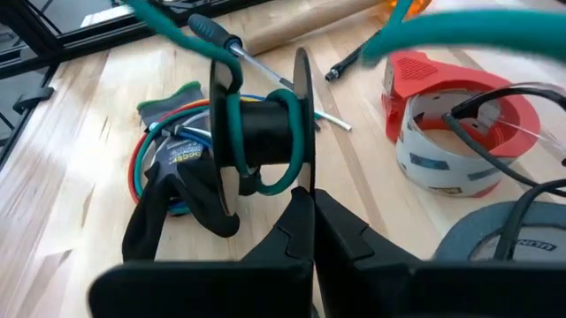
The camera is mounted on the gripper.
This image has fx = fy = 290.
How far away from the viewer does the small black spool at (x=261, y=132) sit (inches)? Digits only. 4.7
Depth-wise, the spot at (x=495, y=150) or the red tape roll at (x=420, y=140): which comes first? spot at (x=495, y=150)
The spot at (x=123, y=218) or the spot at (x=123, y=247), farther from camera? spot at (x=123, y=218)
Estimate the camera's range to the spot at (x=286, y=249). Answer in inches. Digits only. 2.5
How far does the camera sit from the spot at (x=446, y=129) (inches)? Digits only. 10.5
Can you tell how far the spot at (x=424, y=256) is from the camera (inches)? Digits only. 8.1
